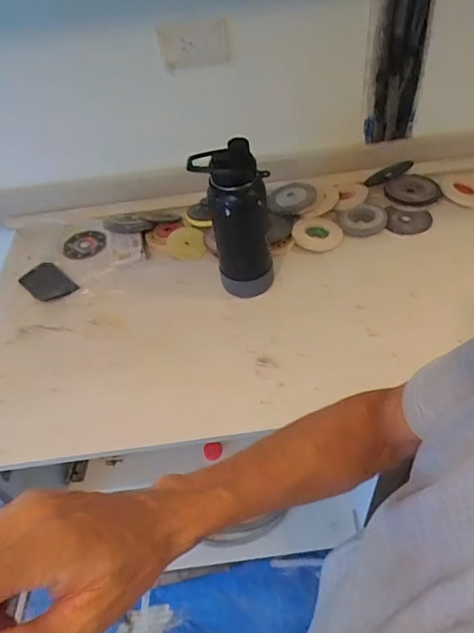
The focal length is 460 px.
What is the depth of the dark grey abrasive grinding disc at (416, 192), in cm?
98.3
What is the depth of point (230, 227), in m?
0.700
